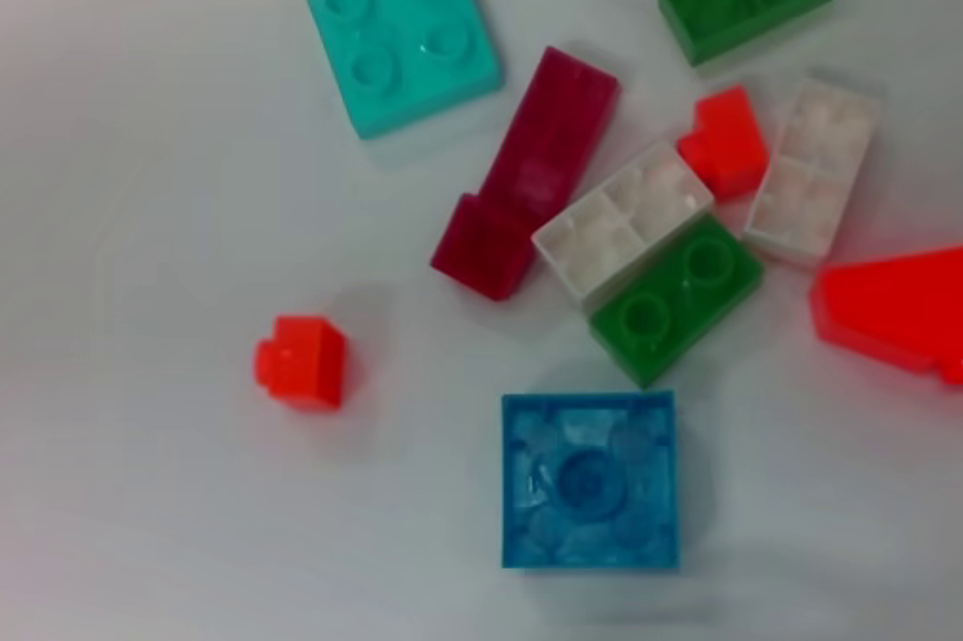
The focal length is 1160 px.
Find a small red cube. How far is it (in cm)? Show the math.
Pixel: (299, 360)
Endpoints: (253, 364), (347, 364)
Size in pixels = 347 - 253 = 94 px
Actual size ≈ 1.9 cm
Depth = focal length × actual size / size in pixels = 1160 × 1.9 / 94 = 23.4 cm
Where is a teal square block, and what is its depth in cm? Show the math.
Pixel: (404, 35)
Endpoints: (331, 66), (479, 9)
Size in pixels = √((479 - 331)² + (66 - 9)²) = 159 px
Actual size ≈ 3.2 cm
Depth = focal length × actual size / size in pixels = 1160 × 3.2 / 159 = 23.3 cm
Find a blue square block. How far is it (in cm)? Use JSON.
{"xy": [592, 479], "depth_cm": 20.9}
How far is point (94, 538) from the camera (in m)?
0.225
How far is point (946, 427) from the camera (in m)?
0.215
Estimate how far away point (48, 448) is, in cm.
23.1
